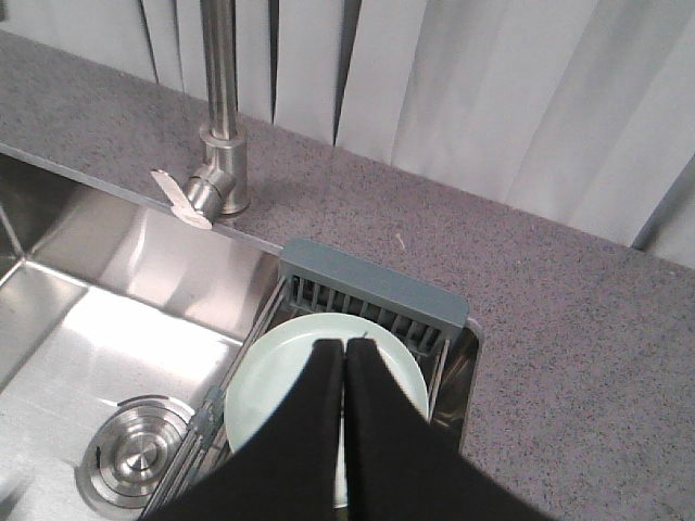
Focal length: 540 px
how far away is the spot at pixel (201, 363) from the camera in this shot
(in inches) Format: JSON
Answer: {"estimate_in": 25.0}
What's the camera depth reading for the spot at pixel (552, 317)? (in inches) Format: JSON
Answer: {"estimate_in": 20.5}
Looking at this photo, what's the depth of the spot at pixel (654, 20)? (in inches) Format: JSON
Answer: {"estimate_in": 17.6}
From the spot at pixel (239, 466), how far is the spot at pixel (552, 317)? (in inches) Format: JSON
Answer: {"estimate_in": 19.6}
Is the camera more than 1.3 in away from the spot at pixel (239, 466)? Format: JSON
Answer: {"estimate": true}
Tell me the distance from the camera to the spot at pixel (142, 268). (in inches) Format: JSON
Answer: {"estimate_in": 24.2}
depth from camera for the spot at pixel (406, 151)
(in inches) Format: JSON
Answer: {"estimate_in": 24.5}
